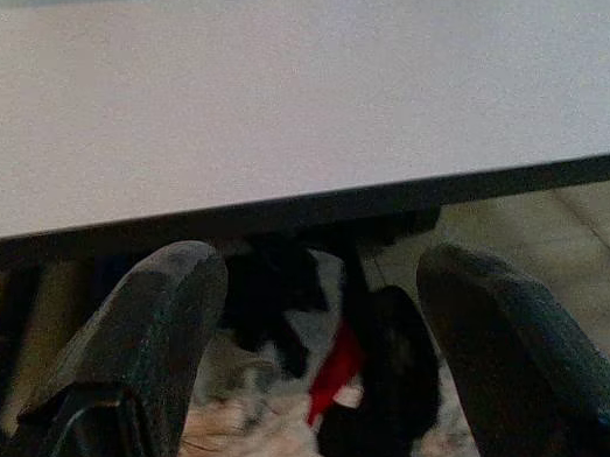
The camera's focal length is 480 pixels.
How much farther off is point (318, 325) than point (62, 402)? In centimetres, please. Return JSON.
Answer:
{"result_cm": 65.0}
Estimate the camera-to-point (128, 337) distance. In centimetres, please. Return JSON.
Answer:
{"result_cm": 6.4}
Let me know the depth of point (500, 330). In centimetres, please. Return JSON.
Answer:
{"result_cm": 7.3}
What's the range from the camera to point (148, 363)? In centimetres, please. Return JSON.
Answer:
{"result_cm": 6.3}
